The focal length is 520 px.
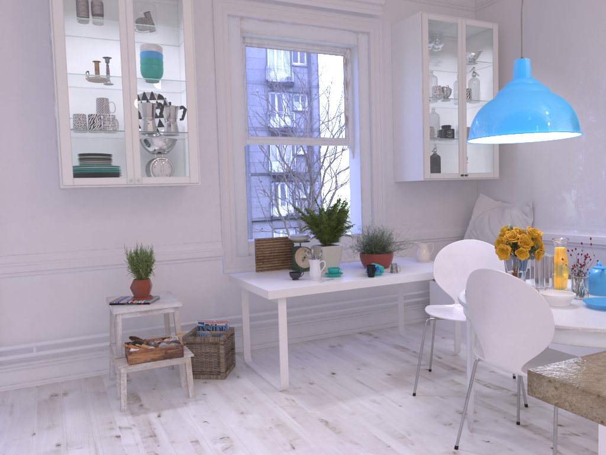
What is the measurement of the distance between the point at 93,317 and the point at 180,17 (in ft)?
6.66

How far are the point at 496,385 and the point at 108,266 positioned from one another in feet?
8.44

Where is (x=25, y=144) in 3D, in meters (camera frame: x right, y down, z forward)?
(-1.74, -0.52, 3.29)

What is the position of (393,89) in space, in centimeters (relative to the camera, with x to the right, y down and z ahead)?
(77, -117, 446)

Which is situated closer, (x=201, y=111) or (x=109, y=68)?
(x=109, y=68)

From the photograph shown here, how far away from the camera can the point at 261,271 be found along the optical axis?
3.68 meters

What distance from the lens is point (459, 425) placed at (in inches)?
101

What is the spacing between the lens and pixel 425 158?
13.7 ft

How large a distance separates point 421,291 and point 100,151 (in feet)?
9.49

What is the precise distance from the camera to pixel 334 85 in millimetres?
4394

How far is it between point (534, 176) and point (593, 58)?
38.6 inches

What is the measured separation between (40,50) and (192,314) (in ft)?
6.56

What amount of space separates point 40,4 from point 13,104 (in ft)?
2.15

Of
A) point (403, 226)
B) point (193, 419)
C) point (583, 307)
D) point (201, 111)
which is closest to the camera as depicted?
point (583, 307)

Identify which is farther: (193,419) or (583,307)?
(193,419)

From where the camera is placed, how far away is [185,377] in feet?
10.5

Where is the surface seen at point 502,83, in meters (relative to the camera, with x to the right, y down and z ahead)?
(1.75, -1.26, 4.60)

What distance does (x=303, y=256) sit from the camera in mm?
3662

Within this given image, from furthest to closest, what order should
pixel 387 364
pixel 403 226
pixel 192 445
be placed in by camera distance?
1. pixel 403 226
2. pixel 387 364
3. pixel 192 445

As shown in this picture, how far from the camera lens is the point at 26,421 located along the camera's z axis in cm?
278

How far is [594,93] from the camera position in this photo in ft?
12.6

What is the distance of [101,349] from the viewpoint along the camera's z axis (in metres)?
3.54

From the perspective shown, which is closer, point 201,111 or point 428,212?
point 201,111
